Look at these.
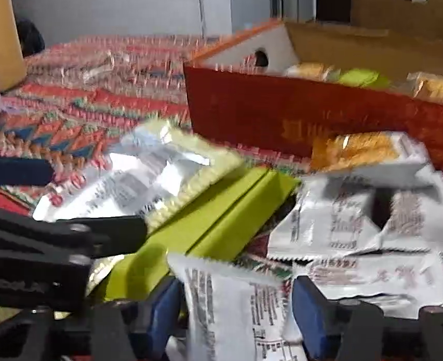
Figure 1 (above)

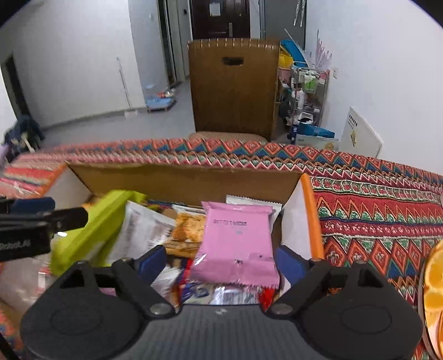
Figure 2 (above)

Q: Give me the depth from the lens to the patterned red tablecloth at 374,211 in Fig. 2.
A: 24.0 centimetres.
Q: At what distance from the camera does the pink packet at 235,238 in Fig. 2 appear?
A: 18.4 centimetres.
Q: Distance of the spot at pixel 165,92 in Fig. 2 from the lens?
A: 259.3 centimetres.
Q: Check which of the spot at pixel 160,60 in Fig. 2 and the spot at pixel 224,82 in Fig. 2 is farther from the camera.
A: The spot at pixel 160,60 in Fig. 2.
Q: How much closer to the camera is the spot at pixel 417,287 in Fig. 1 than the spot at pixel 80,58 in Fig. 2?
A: 161.0 centimetres.
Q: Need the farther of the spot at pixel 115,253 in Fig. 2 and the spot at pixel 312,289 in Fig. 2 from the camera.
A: The spot at pixel 115,253 in Fig. 2.
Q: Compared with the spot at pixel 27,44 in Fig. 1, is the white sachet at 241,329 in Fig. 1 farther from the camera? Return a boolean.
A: False
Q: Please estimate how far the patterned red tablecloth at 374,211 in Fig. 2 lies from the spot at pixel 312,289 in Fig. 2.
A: 25.6 centimetres.
